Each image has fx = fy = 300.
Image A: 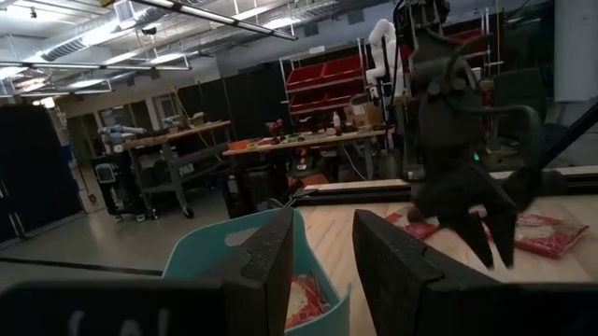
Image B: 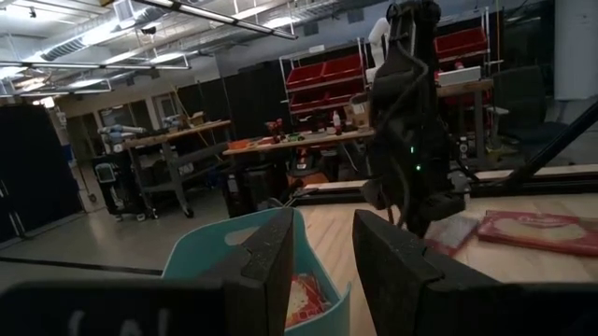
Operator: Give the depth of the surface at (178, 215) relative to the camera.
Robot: It's about 3.98 meters away.
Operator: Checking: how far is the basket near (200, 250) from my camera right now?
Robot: About 0.44 meters.
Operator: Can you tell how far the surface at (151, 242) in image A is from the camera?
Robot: Approximately 3.28 meters.
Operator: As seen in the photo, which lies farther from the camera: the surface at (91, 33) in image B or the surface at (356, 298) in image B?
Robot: It would be the surface at (91, 33) in image B.
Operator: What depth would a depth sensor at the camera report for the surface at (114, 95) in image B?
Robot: I'd say 5.32 meters.
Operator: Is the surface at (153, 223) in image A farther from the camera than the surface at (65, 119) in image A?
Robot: Nope.
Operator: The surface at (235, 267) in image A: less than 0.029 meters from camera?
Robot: Nope.
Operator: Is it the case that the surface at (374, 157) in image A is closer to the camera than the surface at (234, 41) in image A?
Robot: Yep.
